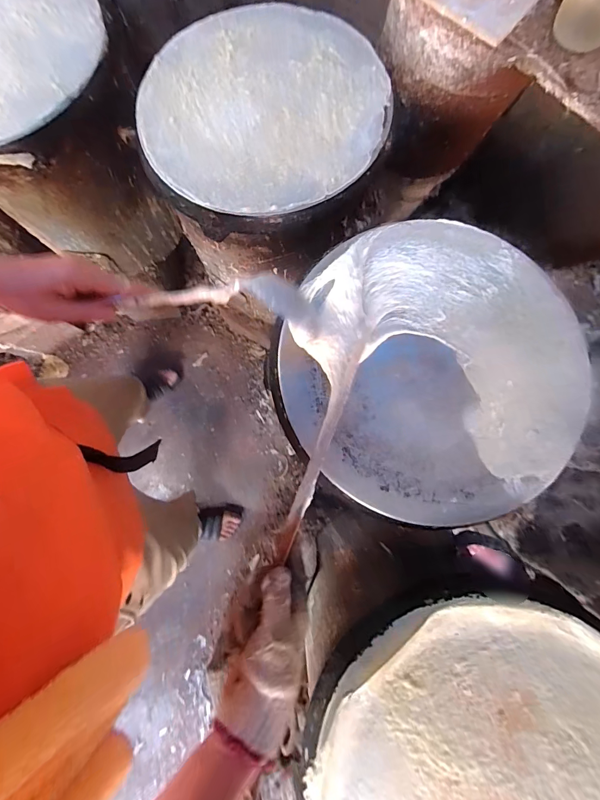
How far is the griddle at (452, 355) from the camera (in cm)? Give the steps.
Endpoints: (277, 373), (592, 373)
True span ≈ 38.3 cm
Span in the image = 592 - 277 = 315 px
Focal length ≈ 380 px
Depth = focal length * true span / span in the image = 380 * 38.3 / 315 = 46.2 cm
